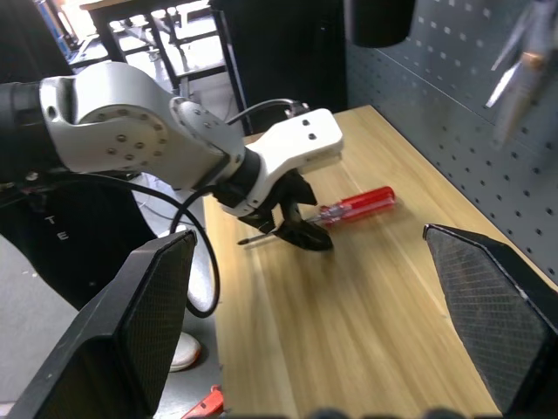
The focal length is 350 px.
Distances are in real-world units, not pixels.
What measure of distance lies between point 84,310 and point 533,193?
1.126ft

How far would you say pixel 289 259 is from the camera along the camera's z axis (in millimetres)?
350

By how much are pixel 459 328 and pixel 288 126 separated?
22.5 cm

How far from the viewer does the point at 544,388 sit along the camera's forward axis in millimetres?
62

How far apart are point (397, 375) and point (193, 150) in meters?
0.22

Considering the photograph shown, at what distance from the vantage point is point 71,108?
204mm

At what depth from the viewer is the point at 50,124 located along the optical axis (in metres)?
0.20

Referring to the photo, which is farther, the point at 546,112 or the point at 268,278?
the point at 268,278

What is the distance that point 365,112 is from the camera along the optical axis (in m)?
0.54

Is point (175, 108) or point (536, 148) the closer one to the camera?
point (175, 108)

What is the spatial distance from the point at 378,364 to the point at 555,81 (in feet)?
0.80

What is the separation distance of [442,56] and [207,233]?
0.32m

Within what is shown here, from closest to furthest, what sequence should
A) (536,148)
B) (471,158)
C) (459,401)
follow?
(459,401) < (536,148) < (471,158)

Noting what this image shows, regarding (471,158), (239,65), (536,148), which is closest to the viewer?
(536,148)

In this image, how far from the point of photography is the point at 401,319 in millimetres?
281

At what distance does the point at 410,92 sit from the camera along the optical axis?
1.477 feet

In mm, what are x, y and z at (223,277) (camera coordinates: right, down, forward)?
(-52, 67, 348)

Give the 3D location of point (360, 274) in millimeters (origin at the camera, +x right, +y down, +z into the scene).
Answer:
(80, 60, 321)

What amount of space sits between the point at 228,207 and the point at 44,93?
155 millimetres

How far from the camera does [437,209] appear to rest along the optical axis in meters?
0.36

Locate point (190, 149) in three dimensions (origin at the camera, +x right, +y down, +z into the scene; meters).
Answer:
(-0.060, -0.043, 0.244)

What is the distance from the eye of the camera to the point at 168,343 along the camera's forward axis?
8.1 centimetres

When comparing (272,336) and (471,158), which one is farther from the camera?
(471,158)
